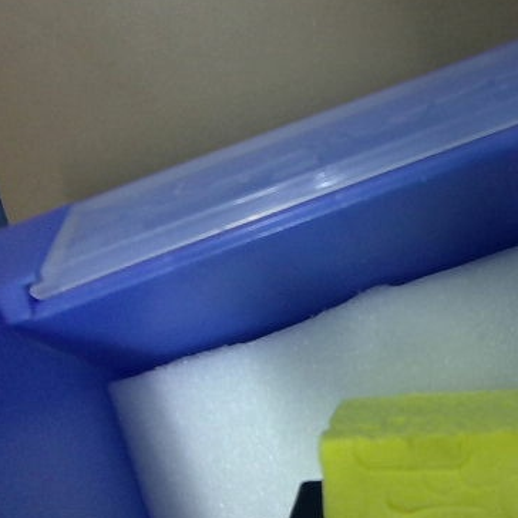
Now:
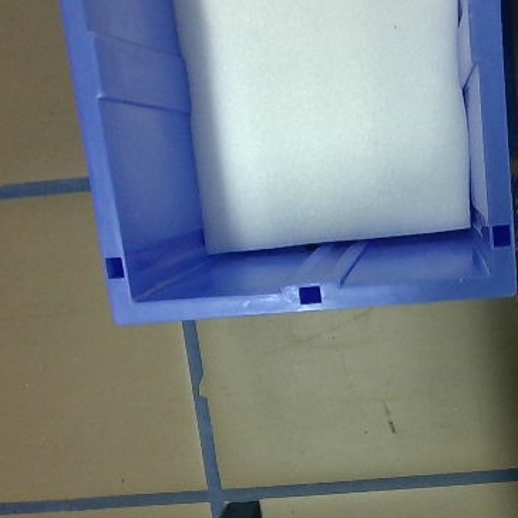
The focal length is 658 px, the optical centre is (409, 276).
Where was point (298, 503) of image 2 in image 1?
out of view
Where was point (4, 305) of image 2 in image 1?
out of view
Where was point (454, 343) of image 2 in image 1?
out of view
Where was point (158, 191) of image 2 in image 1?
out of view
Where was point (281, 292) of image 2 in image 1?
out of view
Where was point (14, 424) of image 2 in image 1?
out of view
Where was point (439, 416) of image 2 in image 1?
out of view
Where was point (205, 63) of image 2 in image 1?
out of view
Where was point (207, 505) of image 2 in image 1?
out of view
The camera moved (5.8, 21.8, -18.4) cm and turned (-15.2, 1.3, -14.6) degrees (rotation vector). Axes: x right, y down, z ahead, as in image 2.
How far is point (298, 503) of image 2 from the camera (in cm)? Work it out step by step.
In image 1: out of view, so can't triangulate
Estimated depth ≈ 48.8 cm
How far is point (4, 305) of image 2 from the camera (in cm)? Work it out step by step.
In image 1: out of view, so can't triangulate
Estimated depth ≈ 46.8 cm
